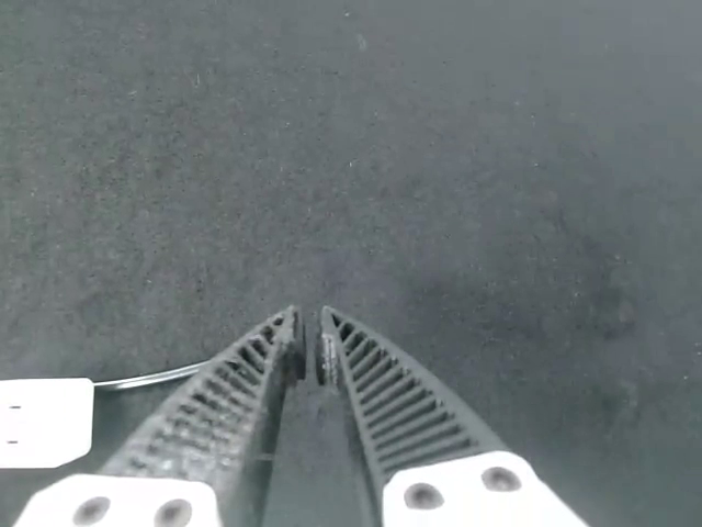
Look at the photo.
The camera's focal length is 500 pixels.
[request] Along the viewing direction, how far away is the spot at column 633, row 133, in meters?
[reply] 0.264
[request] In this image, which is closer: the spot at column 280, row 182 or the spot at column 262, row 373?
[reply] spot at column 262, row 373
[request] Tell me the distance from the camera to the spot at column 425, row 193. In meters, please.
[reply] 0.246
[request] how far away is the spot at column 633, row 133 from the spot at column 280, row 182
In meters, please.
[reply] 0.187
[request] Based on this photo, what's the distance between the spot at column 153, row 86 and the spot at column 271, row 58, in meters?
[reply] 0.066
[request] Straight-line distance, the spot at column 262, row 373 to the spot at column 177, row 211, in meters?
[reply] 0.152
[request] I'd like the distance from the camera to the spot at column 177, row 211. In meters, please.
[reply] 0.238
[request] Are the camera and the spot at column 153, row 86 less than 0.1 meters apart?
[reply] No
